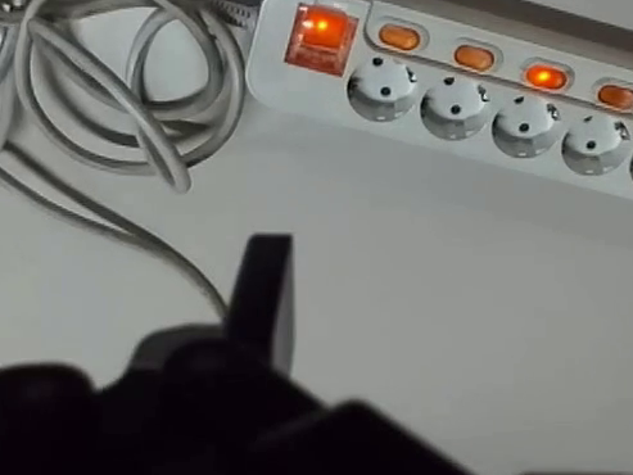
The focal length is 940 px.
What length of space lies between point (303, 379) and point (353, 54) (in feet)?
0.900

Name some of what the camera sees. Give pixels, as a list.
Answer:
- cable (230, 53)

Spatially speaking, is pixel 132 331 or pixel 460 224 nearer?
pixel 460 224

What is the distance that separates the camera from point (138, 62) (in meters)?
0.544

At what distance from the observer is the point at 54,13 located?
520 millimetres

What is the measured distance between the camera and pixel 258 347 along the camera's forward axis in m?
0.128

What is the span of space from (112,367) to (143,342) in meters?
0.037

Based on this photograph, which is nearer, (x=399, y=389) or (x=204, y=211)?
(x=204, y=211)

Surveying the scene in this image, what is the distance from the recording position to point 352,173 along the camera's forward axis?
1.926 feet

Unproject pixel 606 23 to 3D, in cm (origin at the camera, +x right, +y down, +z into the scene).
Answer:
(16.6, -12.2, 52.2)

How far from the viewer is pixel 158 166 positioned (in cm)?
54.1

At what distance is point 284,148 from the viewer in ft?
1.896

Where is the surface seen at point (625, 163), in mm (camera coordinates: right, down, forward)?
(180, -43, 536)

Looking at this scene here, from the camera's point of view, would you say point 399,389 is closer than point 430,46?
No

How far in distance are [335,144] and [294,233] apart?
0.234ft

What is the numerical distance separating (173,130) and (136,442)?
1.549 feet

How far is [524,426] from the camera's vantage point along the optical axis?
2.328 feet

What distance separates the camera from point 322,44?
1.631 feet
